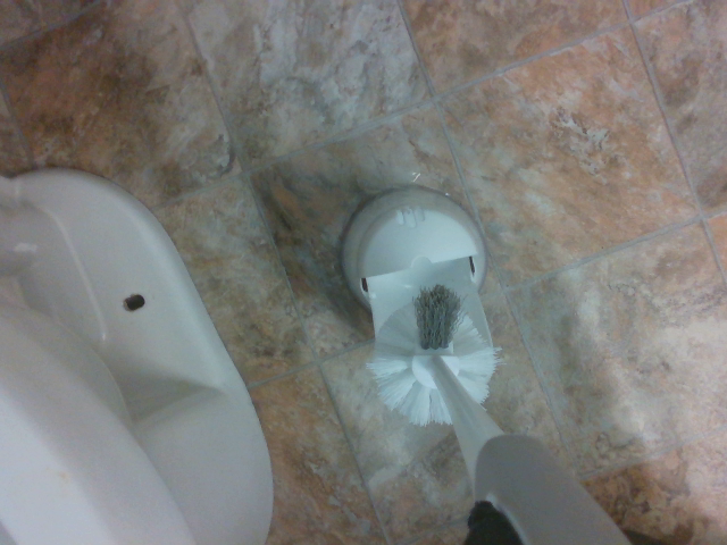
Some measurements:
What's the depth of pixel <469, 186> in this frame? Measure in m. Leave out the unit. -> 0.669
Pixel <334, 120>: less than 0.3 m from camera? Answer yes or no. -> no
Straight-line distance, pixel <155, 291> to pixel <334, 120>? Measure in m. Leave out the unit. -> 0.239
what is distance of pixel <226, 282> to the camera
Measure in m. Leave out the unit. -> 0.684
